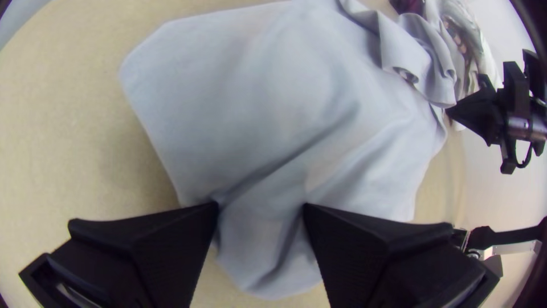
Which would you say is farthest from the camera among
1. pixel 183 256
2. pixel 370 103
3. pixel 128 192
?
pixel 370 103

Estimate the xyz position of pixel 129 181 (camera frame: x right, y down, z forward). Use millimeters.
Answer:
(-67, 12, 85)

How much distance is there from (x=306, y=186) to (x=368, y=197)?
0.047 metres

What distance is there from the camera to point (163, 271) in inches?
1.96

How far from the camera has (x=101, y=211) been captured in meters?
0.078

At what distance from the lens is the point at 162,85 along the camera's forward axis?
0.085 metres

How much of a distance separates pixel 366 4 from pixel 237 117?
0.725 feet

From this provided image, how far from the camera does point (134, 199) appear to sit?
0.282 ft

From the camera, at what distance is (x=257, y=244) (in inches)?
3.94

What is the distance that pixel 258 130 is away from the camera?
0.316 feet

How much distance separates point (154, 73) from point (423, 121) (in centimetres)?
20.9

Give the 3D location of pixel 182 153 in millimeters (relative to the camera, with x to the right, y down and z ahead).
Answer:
(-37, -2, 90)

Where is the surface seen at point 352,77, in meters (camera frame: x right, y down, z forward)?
(0.059, -0.050, 0.106)

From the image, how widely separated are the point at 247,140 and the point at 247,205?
0.033 metres

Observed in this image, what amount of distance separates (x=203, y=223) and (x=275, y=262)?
0.052 m

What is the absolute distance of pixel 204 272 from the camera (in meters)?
0.096

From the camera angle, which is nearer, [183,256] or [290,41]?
[183,256]

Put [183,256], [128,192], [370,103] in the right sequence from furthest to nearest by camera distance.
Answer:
[370,103] > [128,192] > [183,256]

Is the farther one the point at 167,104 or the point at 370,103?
the point at 370,103

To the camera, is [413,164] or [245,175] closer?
[245,175]

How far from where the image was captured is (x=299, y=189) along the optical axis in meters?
0.103

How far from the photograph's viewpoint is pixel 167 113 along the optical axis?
87 mm

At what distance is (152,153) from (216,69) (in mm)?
53
